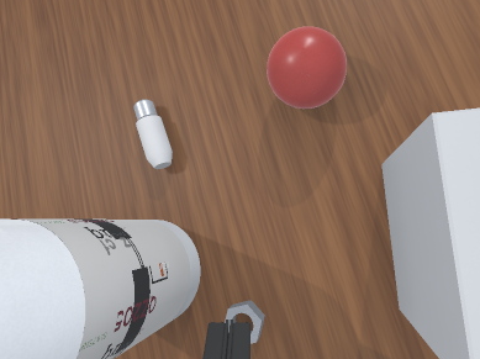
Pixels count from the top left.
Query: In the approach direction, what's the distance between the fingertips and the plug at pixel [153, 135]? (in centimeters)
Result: Along the gripper's pointing direction, the plug at pixel [153, 135] lies ahead of the fingertips by 8.2 cm.
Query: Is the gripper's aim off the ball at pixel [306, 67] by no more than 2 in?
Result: No
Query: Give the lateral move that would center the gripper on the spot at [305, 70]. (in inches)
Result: Measured sideways from the fingers, the position of the spot at [305, 70] is 1.4 in to the right.
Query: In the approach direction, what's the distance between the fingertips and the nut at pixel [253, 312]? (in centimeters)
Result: The along-axis distance from the fingertips to the nut at pixel [253, 312] works out to 2.8 cm.
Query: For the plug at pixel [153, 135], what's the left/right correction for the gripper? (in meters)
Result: The side offset from the fingertips to the plug at pixel [153, 135] works out to 0.050 m to the left.
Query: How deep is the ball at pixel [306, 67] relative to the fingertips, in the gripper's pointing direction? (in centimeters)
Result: Ignoring sideways offset, the ball at pixel [306, 67] is ahead of the fingertips along the approach axis by 5.2 cm.
